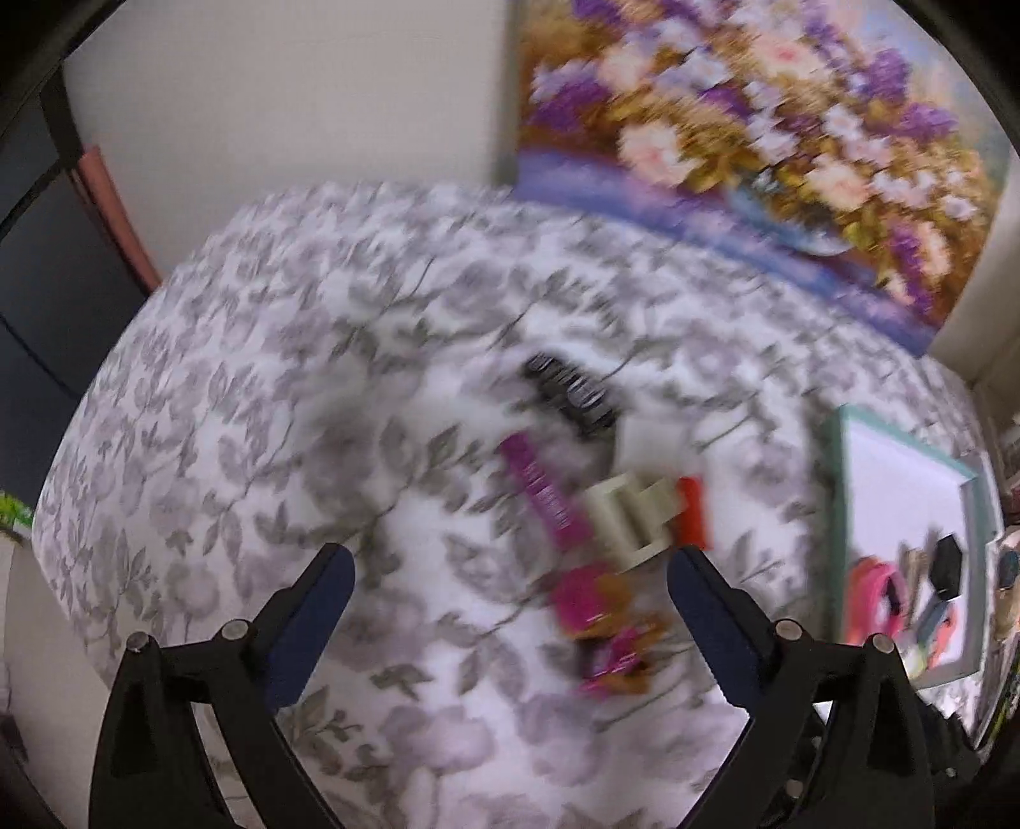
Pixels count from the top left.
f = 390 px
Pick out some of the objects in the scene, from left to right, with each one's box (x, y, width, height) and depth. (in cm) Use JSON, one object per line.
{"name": "black patterned object", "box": [522, 352, 95, 86], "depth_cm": 24.3}
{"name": "beige plastic part", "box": [583, 473, 102, 99], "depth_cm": 21.2}
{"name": "red plastic object", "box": [673, 476, 38, 75], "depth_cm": 20.6}

